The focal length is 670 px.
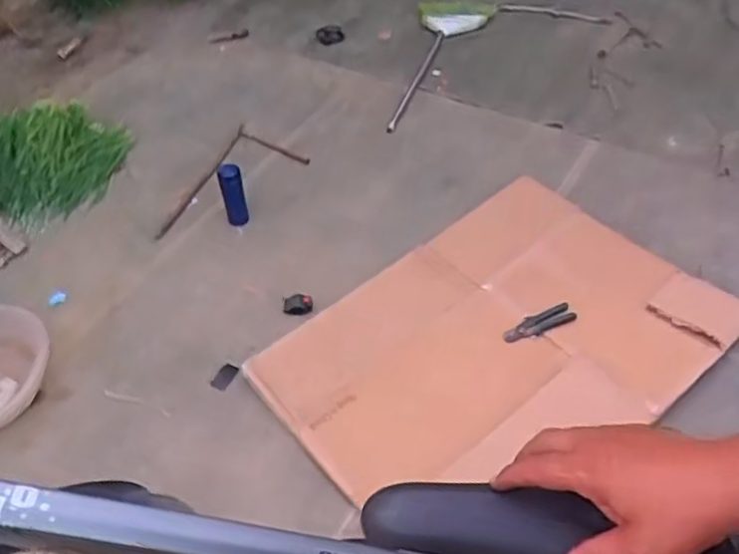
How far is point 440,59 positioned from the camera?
7.260 ft

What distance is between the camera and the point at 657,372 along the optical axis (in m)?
1.409

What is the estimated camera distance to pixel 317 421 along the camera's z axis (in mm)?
1404

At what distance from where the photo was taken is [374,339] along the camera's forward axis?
148.6 centimetres

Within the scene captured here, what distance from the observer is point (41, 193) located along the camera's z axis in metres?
1.880

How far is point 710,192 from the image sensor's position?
1.802 meters

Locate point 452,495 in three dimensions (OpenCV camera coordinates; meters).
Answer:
(0.061, 0.161, 0.490)

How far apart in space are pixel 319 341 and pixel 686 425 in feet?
2.537

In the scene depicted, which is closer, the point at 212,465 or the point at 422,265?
the point at 212,465

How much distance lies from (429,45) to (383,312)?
1.231 metres

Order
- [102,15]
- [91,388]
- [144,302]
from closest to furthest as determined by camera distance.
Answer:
[91,388] < [144,302] < [102,15]

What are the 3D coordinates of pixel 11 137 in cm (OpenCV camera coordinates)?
(-106.2, -41.5, 197.6)

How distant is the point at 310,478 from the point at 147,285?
692 millimetres

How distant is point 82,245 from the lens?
1.785m

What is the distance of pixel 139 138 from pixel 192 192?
0.948 feet

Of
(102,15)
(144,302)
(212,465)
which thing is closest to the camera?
(212,465)

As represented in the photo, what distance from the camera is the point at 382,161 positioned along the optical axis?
1945mm

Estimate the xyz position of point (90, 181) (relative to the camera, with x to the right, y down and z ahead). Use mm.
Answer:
(-796, -271, 1899)

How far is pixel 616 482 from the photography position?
1.395 feet

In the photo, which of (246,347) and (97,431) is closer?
(97,431)

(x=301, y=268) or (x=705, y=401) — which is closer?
(x=705, y=401)

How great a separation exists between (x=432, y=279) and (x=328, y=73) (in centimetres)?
101.5

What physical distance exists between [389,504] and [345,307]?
104.5 cm
